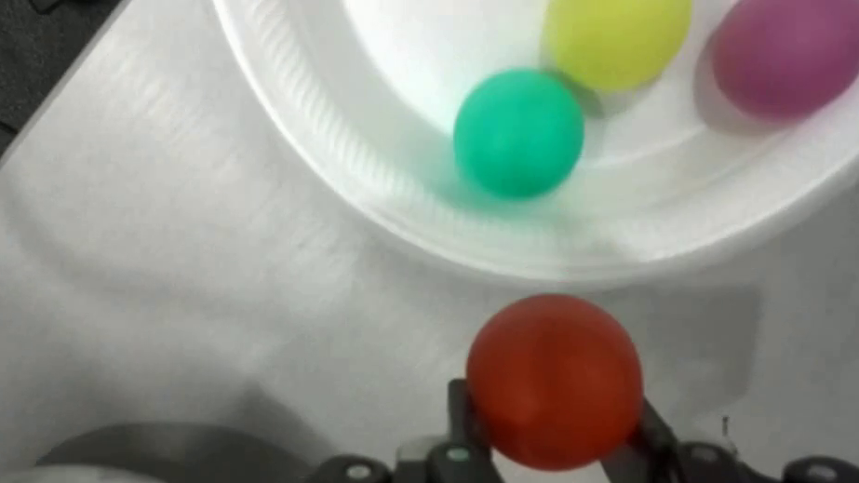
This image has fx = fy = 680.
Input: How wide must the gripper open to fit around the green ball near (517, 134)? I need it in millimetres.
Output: 39 millimetres
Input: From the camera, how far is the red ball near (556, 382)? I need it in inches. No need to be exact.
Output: 6 inches
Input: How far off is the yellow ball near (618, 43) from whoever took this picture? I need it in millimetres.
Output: 187 millimetres
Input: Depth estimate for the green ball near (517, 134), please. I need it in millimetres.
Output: 195 millimetres
